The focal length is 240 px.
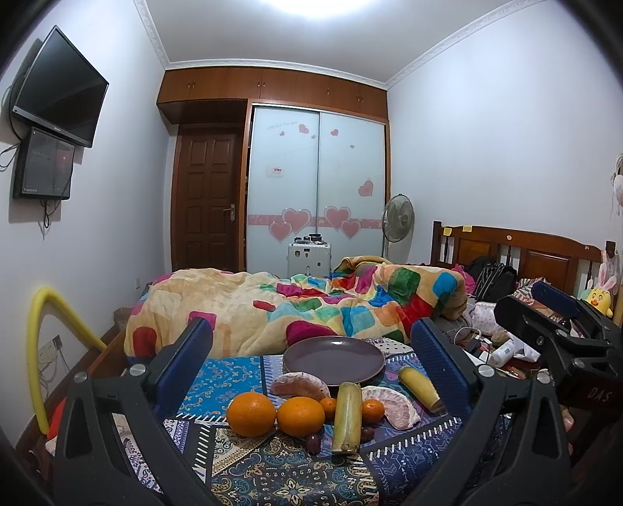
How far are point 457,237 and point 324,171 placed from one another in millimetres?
1411

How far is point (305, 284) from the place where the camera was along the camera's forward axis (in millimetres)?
1251

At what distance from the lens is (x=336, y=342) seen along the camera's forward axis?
50.6cm

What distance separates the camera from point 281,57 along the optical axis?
1.867 m

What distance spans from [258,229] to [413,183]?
1547mm

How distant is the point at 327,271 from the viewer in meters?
1.996

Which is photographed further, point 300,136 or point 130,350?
point 300,136

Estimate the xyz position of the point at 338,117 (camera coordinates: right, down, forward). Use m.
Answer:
(0.274, -1.419, 2.253)

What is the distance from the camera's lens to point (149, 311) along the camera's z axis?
0.646m

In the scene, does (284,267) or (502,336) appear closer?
(502,336)

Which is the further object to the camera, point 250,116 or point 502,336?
point 250,116

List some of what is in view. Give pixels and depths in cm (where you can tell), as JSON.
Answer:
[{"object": "purple plate", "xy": [333, 360], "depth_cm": 44.5}, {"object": "dark grape", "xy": [312, 443], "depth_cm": 22.0}, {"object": "colourful quilt", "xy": [312, 303], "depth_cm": 89.6}, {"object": "patterned cloth", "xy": [273, 467]}]

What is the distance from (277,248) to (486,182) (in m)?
1.879

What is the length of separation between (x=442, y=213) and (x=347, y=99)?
1594 mm

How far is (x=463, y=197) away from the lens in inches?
58.37

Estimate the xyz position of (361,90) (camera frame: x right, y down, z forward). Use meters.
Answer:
(0.557, -1.838, 2.247)

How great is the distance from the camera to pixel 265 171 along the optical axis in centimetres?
218.2

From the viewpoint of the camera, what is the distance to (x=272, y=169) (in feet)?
7.203
